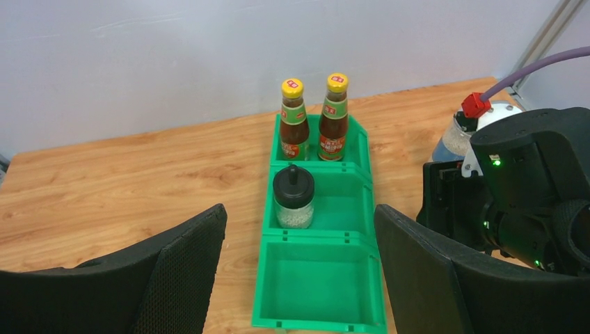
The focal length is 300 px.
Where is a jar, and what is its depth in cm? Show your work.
Pixel: (293, 179)
Opposite edges: (274, 196), (313, 196)
Apparent size = 313 - 274 = 39 px
Physical size ~ 5.7 cm
Depth = focal length * physical size / apparent size = 300 * 5.7 / 39 = 43.8 cm
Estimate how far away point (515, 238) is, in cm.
23.2
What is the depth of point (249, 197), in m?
0.560
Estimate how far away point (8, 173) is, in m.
0.595
